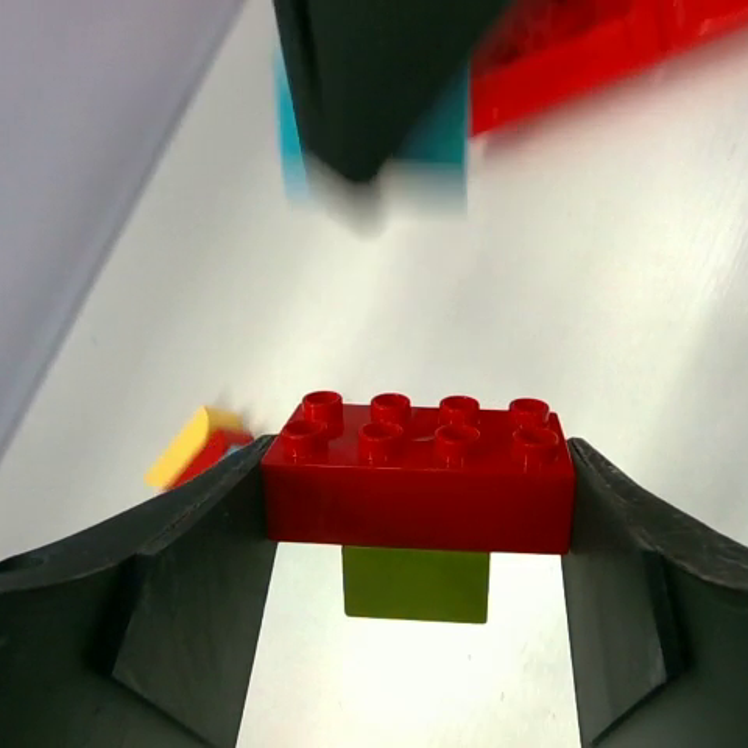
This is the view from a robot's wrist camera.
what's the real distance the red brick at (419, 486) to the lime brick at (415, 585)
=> Around 24 millimetres
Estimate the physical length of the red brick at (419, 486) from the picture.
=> Around 63 millimetres
